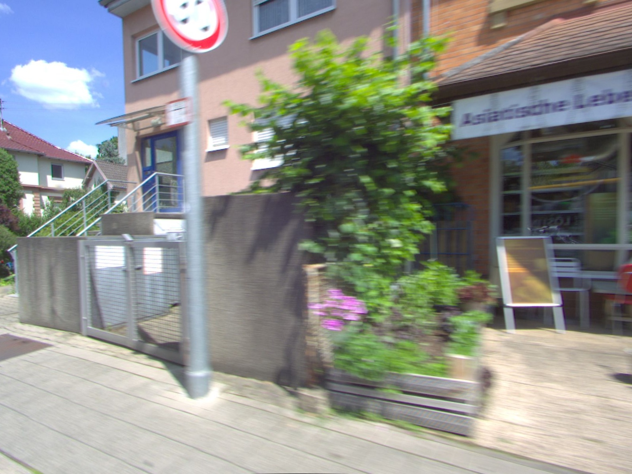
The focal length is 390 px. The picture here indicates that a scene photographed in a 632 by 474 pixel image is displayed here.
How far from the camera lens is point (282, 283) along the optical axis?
3.33 m

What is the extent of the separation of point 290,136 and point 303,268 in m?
1.15

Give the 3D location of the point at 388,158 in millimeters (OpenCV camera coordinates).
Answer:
(794, -829, 4299)

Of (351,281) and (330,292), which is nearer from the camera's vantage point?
(330,292)

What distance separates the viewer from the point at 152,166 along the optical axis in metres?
10.7

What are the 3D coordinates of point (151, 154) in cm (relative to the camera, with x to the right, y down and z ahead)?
(-460, -223, 1071)

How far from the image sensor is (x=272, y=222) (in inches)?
131

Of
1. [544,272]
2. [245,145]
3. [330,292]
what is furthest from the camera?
[544,272]

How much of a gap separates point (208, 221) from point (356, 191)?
4.75ft

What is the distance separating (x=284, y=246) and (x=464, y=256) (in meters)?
3.50

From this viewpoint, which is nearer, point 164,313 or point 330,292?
point 330,292

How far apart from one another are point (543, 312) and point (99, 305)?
628 centimetres

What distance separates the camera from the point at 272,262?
337 centimetres

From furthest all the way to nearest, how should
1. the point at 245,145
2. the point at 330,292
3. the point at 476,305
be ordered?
1. the point at 476,305
2. the point at 245,145
3. the point at 330,292

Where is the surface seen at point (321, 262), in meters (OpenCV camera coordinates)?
(0.05, 0.21, 3.42)

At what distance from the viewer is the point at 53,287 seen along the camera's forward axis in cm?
526

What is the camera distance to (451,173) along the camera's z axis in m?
6.58

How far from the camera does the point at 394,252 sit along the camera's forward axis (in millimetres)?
4481

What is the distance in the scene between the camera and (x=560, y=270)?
5.73 m

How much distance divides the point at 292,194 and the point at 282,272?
25.6 inches

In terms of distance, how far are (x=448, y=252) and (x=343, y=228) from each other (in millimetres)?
3108

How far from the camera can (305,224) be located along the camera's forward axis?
3230 mm

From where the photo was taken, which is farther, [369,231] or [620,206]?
[620,206]
